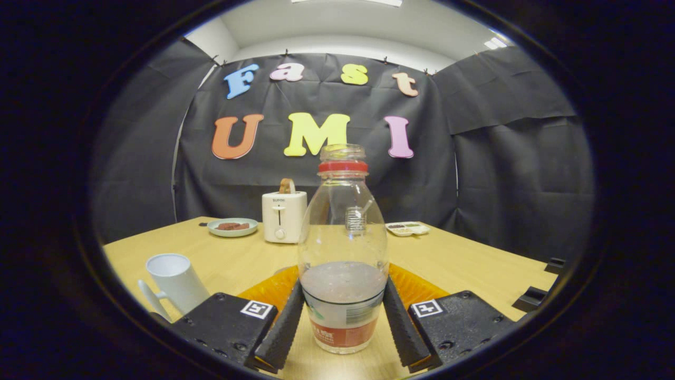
Looking at this photo, what's the depth of the wooden table near column 474, row 264?
=> Around 285mm.
depth of the pale green plate near column 232, row 227
=> Around 504mm.
Which of the orange ribbed coaster near column 416, row 287 and the small white tray near column 407, row 228 is at the front, depth-wise?
=> The orange ribbed coaster.
How far is pixel column 416, row 230 from me, looking through this camera?
=> Around 567mm.
Which sits in front relative to the camera, pixel column 241, row 238 or pixel column 396, row 195?
=> Pixel column 241, row 238.
